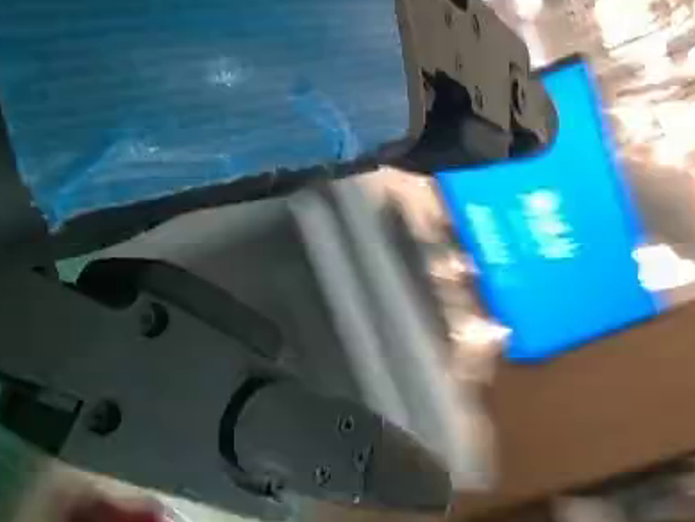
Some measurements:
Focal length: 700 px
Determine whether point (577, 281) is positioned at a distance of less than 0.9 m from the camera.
no
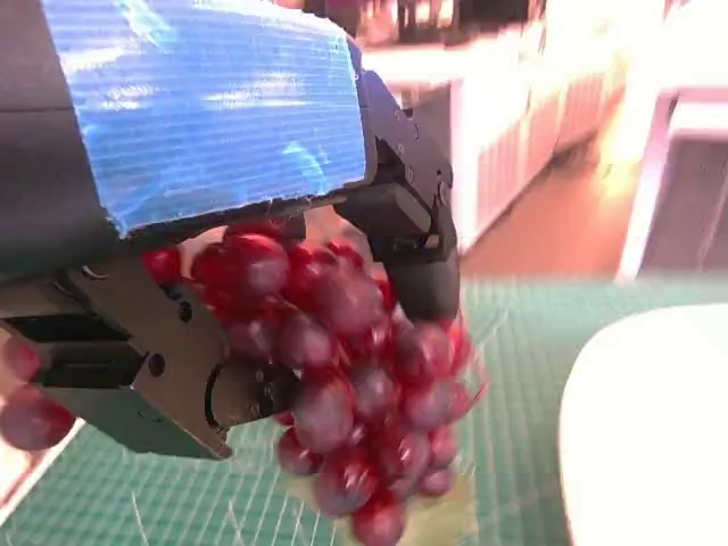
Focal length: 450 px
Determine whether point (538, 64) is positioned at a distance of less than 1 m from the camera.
no
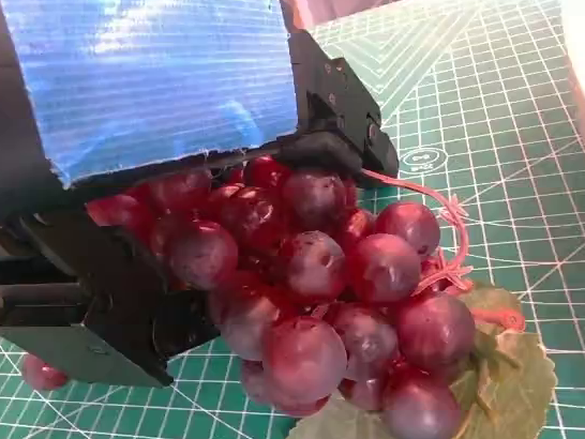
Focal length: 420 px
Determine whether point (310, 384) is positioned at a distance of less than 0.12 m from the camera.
yes
